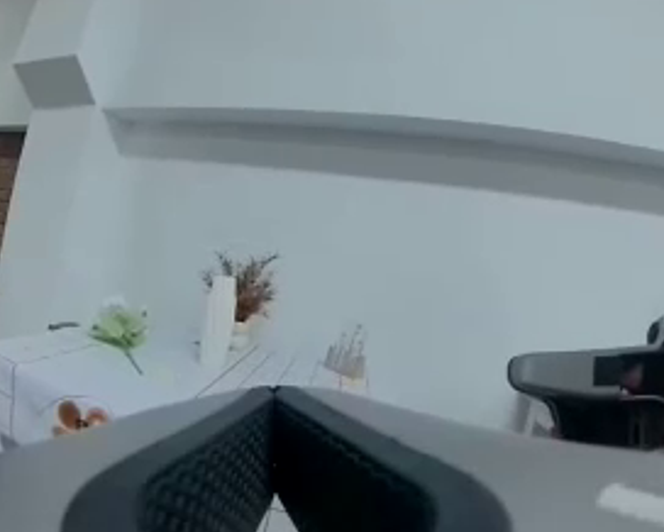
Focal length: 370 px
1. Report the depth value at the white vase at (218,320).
~79.3 centimeters
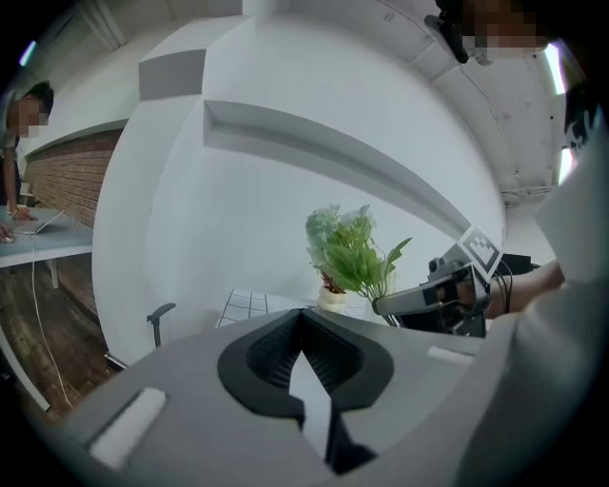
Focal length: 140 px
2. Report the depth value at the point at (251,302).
~42.1 centimeters
